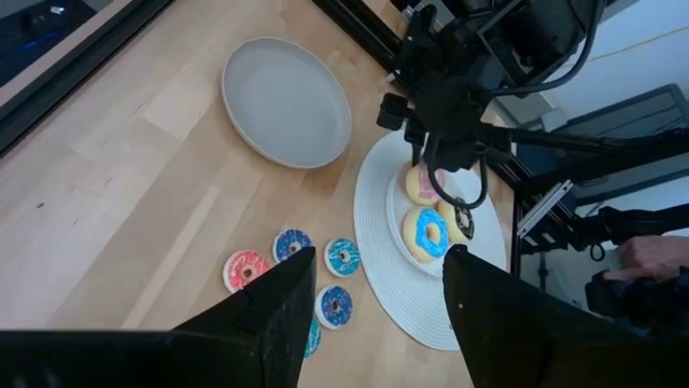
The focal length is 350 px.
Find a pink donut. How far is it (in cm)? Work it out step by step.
Location: (248, 264)
Edges: (224, 280), (259, 255)
Size in the image = sqrt((259 - 224)^2 + (280 - 255)^2) = 43 px
Real size: about 4.3 cm
Depth = focal length * real size / size in the image = 350 * 4.3 / 43 = 35.0 cm
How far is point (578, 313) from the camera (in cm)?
6.2
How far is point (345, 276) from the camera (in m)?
0.436
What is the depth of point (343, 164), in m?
0.508
